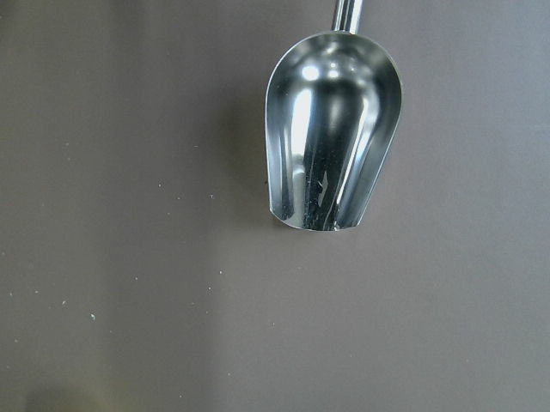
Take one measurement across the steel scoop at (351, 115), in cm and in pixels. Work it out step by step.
Actual size ≈ 9.5 cm
Endpoints: (265, 115), (399, 115)
Size in pixels = 399 − 265 = 134 px
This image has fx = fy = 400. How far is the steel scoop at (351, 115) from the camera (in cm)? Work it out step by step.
Distance = focal length × actual size / size in pixels = 400 × 9.5 / 134 = 28.4 cm
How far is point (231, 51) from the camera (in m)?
0.318
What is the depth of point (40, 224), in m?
0.327
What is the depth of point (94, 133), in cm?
32.3
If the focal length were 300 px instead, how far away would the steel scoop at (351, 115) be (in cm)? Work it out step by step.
Distance = focal length × actual size / size in pixels = 300 × 9.5 / 134 = 21.3 cm
